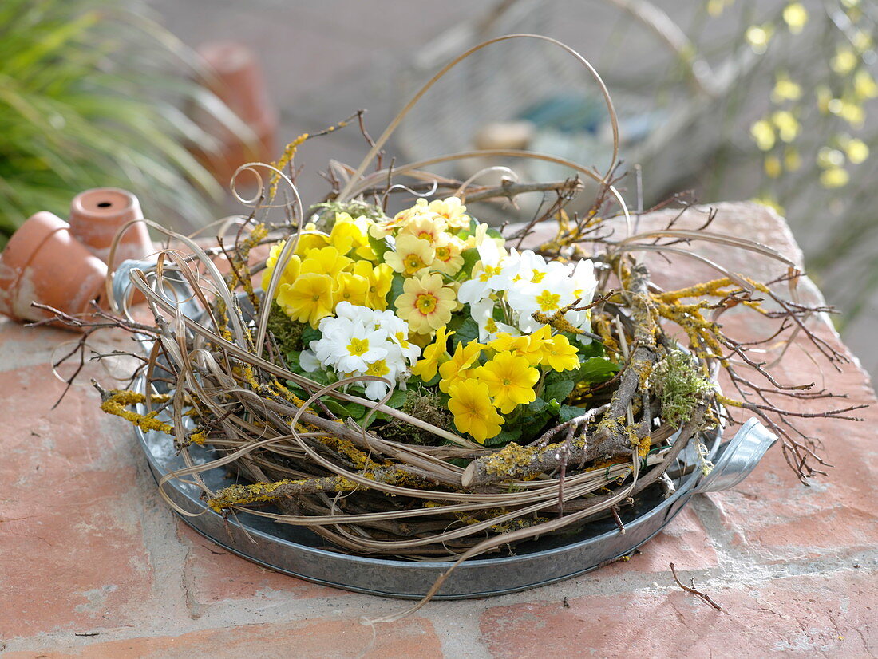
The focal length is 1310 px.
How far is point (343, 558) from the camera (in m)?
0.738
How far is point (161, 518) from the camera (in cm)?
81.6
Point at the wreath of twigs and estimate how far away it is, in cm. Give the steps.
Location: (458, 471)
Edge pixels: (71, 378), (840, 360)
Apparent span = sqrt((840 - 71)^2 + (378 - 360)^2) = 769 px
True span ≈ 44.6 cm
Depth = focal length * true span / apparent span = 1310 * 44.6 / 769 = 76.0 cm
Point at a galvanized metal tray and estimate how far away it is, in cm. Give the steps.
Location: (472, 572)
Edge pixels: (183, 519), (757, 462)
Apparent span = sqrt((757 - 183)^2 + (519 - 462)^2) = 577 px
True span ≈ 33.3 cm
Depth = focal length * true span / apparent span = 1310 * 33.3 / 577 = 75.6 cm
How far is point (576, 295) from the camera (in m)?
0.778
